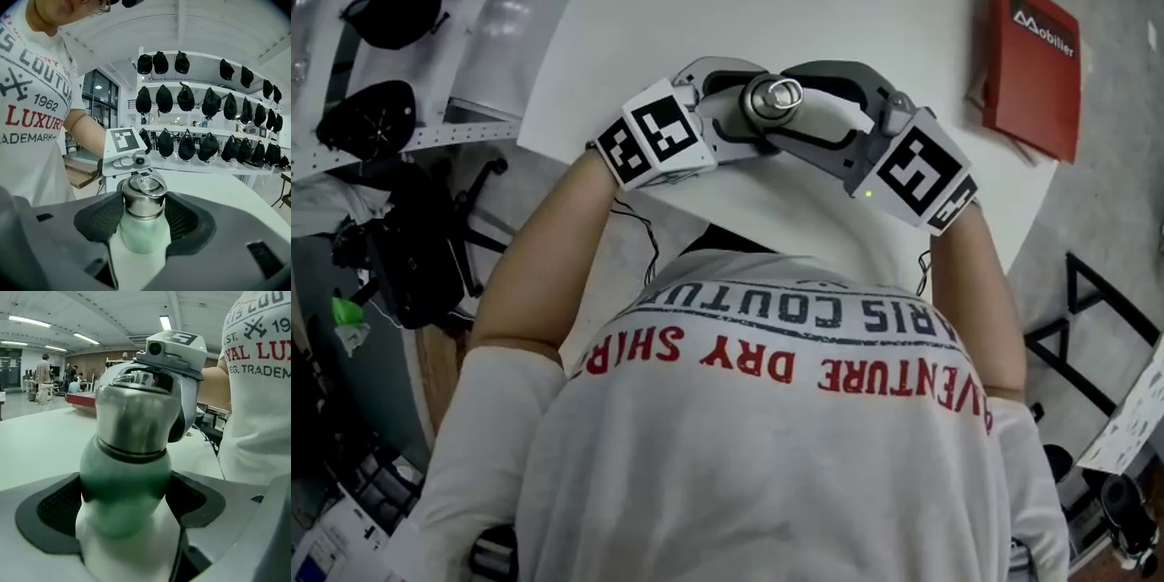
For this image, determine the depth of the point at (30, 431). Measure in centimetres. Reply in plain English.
Measured from the camera, the point at (30, 431) is 18.8 centimetres away.
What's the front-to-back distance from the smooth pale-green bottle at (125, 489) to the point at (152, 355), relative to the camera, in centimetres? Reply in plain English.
Along the optical axis, the point at (152, 355) is offset behind the smooth pale-green bottle at (125, 489) by 4.7 centimetres.
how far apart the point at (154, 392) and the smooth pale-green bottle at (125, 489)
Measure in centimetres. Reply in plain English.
The distance of the point at (154, 392) from the smooth pale-green bottle at (125, 489) is about 7.1 centimetres.
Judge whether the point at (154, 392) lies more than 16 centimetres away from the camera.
no
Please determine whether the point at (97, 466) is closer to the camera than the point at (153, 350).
yes
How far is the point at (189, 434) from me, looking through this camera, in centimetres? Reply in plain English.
Along the camera's viewing axis, the point at (189, 434) is 40.9 centimetres out.
